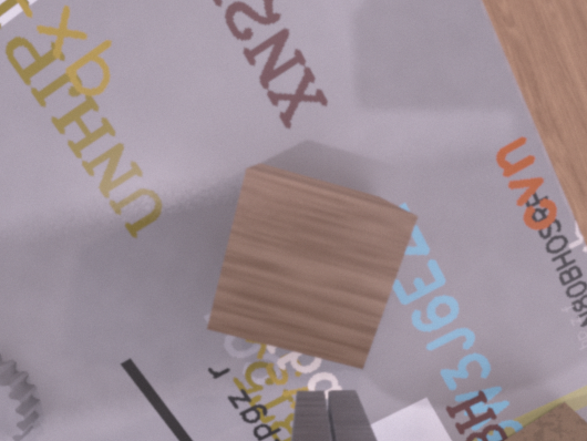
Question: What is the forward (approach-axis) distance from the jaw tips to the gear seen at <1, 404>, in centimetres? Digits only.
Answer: 1.4

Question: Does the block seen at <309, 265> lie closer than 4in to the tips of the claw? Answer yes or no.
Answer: yes

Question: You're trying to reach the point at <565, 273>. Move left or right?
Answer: right

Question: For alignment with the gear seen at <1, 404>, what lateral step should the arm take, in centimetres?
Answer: left by 10.8

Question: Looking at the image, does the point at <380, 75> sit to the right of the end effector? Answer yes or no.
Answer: yes

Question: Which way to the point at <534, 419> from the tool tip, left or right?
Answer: right

